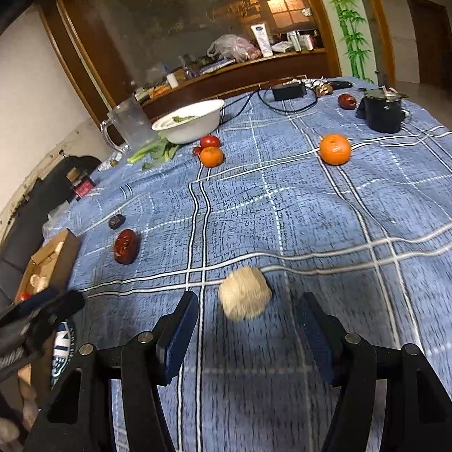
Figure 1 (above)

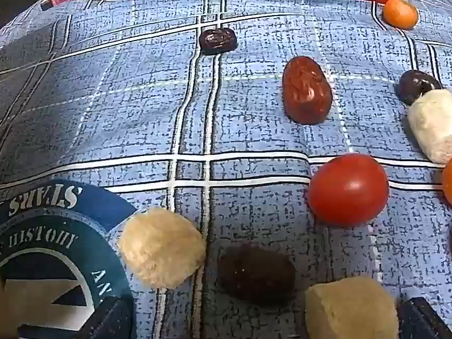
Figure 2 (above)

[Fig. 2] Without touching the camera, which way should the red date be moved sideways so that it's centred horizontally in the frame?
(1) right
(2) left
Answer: (2)
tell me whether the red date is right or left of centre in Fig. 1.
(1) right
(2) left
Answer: (1)
